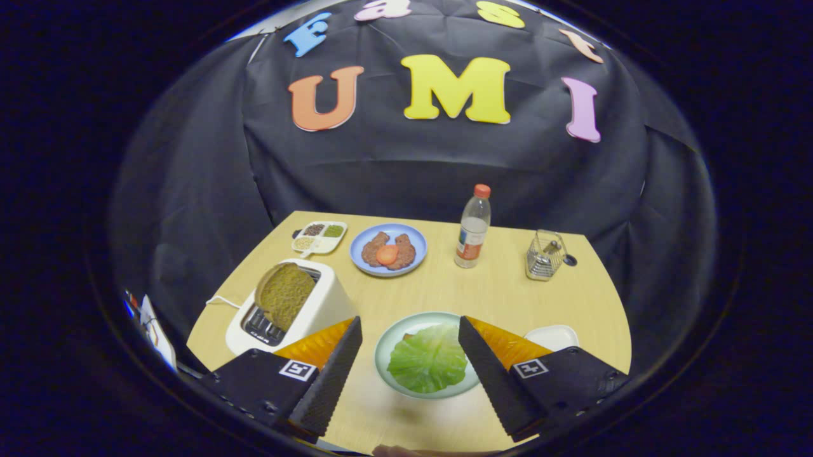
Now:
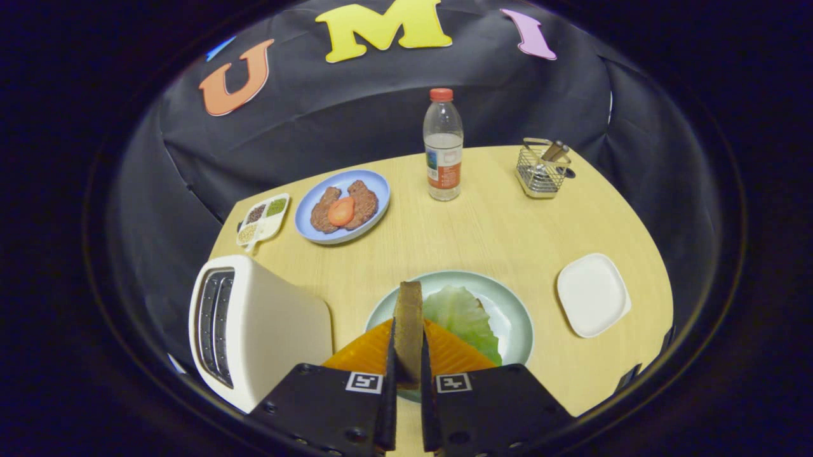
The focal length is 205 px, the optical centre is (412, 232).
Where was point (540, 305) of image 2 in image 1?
hidden
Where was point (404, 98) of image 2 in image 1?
[457, 171]
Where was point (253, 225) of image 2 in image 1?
[310, 238]
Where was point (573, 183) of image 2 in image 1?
[571, 270]
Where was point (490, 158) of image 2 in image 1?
[509, 240]
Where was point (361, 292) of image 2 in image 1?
[384, 314]
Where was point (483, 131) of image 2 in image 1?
[515, 211]
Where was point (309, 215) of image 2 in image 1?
[361, 248]
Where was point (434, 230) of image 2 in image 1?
[449, 286]
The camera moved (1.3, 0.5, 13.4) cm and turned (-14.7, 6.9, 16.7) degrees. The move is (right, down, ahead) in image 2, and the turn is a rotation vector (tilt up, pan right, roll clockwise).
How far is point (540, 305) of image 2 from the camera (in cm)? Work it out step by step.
In image 1: hidden, so can't triangulate
Estimated depth ≈ 22.0 cm
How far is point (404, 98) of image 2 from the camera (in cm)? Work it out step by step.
In image 1: (457, 171)
Lens distortion: too large to triangulate
Estimated depth ≈ 45.3 cm
